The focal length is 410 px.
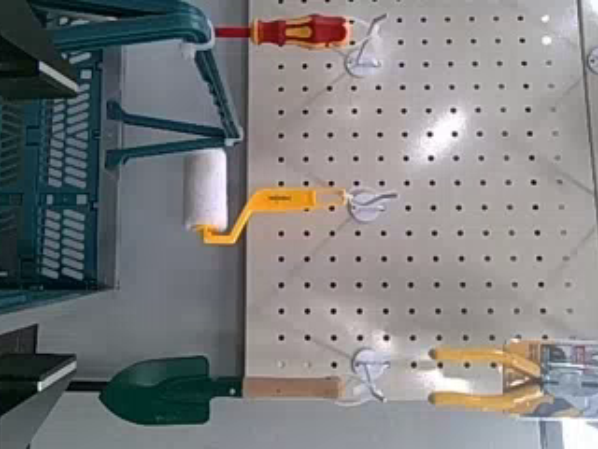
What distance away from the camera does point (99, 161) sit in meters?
0.353

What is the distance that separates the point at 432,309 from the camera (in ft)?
1.515

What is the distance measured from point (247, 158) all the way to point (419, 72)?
0.230m

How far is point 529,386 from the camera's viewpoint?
0.394 metres

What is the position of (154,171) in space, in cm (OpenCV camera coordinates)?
(-18.4, -6.8, 50.0)

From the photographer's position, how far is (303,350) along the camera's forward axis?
44.9cm

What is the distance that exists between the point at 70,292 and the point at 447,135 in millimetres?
429

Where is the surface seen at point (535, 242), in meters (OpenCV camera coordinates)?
(0.265, 0.020, 0.477)

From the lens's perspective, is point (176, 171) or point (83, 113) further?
point (176, 171)

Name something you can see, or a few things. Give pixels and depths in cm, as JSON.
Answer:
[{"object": "pliers", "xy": [520, 362], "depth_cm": 40.5}]

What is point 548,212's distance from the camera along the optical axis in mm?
482

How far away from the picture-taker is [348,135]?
0.483m

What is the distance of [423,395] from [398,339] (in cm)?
6.5

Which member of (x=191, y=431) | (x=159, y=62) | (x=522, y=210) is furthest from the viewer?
(x=159, y=62)

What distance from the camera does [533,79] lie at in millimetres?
502

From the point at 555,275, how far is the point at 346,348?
0.248 meters

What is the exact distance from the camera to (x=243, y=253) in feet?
1.600

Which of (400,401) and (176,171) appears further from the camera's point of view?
(176,171)
